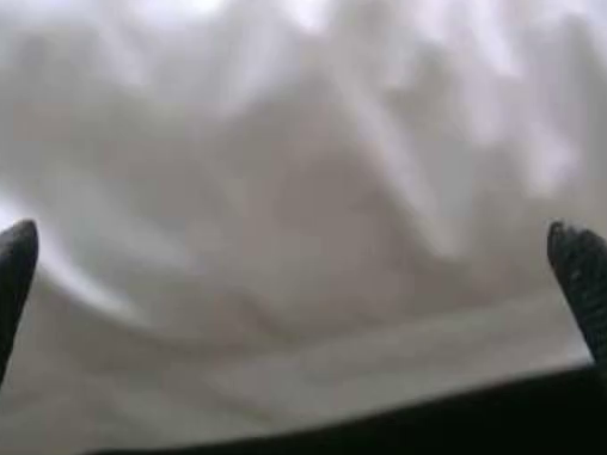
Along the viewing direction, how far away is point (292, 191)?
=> About 26.6 cm
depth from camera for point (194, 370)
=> About 27.7 cm
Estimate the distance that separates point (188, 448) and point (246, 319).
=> About 7.7 cm
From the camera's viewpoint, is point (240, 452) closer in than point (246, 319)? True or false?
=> False
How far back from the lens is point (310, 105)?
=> About 26.0 cm
